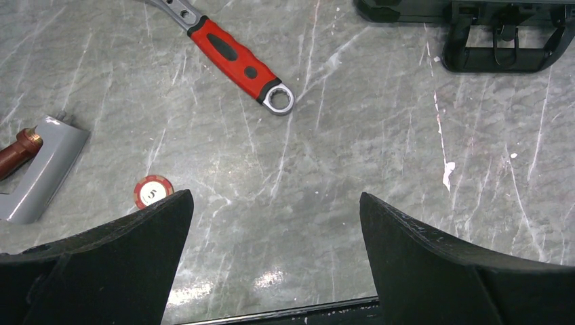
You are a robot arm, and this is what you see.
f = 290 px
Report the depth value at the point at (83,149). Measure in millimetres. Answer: 301
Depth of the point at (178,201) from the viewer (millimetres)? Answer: 129
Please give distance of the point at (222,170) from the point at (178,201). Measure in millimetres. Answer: 183
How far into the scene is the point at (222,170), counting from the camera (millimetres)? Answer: 310
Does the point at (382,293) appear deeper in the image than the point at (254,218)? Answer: no
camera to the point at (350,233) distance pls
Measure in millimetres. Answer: 315
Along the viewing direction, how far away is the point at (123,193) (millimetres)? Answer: 301
